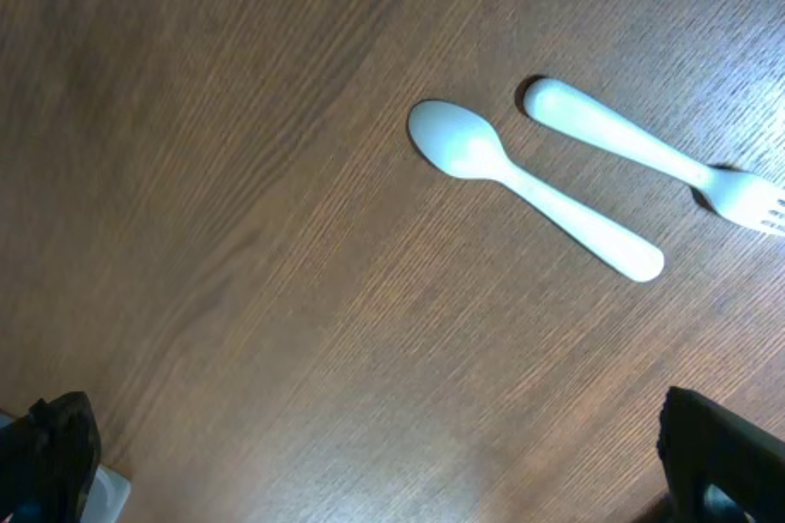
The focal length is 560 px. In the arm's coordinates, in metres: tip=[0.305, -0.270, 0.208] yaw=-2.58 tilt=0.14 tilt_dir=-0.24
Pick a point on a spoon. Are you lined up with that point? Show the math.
Spoon: at (455, 137)
Where the gripper would land: (406, 156)
Gap right in the picture ≈ 0.025 m
Gap up in the picture ≈ 0.013 m
Picture right, in the arm's axes = (cos(yaw), sin(yaw)) = (cos(-2.58), sin(-2.58)) = (-0.846, -0.533)
Picture up, in the arm's axes = (-sin(yaw), cos(yaw)) = (0.533, -0.846)
Move = gap right * picture right + gap up * picture up = 0.025 * (-0.846, -0.533) + 0.013 * (0.533, -0.846) = (-0.014, -0.024) m
Target = tip + move = (0.305, -0.270) + (-0.014, -0.024) = (0.291, -0.294) m
Distance to move = sqrt((-0.014)^2 + (-0.024)^2) = 0.028 m
Lined up (within 0.02 m)? 0.028 >= 0.02, so no
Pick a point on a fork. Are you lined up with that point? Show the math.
Fork: at (751, 202)
Where the gripper would land: (406, 156)
Gap right in the picture ≈ 0.174 m
Gap up in the picture ≈ -0.018 m
Picture right, in the arm's axes = (cos(yaw), sin(yaw)) = (cos(-2.58), sin(-2.58)) = (-0.846, -0.533)
Picture up, in the arm's axes = (-sin(yaw), cos(yaw)) = (0.533, -0.846)
Move = gap right * picture right + gap up * picture up = 0.174 * (-0.846, -0.533) + (-0.018) * (0.533, -0.846) = (-0.157, -0.078) m
Target = tip + move = (0.305, -0.270) + (-0.157, -0.078) = (0.148, -0.348) m
Distance to move = sqrt((-0.157)^2 + (-0.078)^2) = 0.175 m
Lined up (within 0.02 m)? 0.175 >= 0.02, so no
